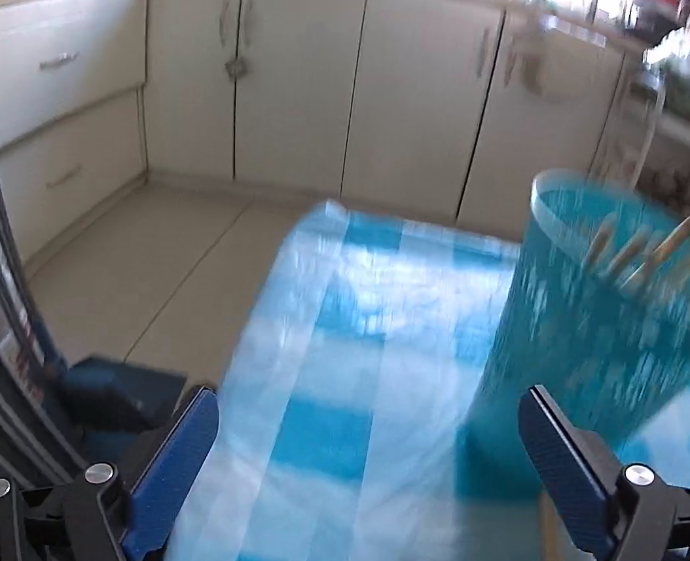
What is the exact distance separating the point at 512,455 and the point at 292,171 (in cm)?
116.5

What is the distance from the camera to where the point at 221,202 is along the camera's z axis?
1327mm

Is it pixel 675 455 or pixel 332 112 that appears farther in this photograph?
pixel 332 112

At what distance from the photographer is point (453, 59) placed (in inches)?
36.95

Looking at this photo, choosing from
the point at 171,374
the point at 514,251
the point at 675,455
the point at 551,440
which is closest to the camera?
the point at 551,440

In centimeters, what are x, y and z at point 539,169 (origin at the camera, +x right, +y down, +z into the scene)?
(56.9, -32.8, 105.7)

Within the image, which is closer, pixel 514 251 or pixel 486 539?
pixel 486 539

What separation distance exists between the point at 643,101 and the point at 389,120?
2.325 ft

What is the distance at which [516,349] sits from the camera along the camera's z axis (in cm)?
18.5

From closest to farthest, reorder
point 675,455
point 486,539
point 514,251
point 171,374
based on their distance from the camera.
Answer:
point 486,539
point 675,455
point 514,251
point 171,374

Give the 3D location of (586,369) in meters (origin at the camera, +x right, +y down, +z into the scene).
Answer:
(0.103, 0.038, 0.147)

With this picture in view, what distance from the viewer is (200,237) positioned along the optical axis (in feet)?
3.801

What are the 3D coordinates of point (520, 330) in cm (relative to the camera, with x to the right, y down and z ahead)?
(8.5, 2.5, 18.1)

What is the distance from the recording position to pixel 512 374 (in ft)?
0.621

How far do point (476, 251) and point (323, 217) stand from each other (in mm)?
167

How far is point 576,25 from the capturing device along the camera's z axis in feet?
2.563

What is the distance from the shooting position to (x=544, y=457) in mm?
91

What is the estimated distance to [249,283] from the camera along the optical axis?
1018 mm

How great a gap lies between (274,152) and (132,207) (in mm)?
545

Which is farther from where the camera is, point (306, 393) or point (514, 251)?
point (514, 251)

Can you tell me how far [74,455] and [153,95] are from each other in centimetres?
119.9

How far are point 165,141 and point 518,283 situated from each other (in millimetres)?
1378

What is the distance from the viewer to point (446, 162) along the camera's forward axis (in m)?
1.120
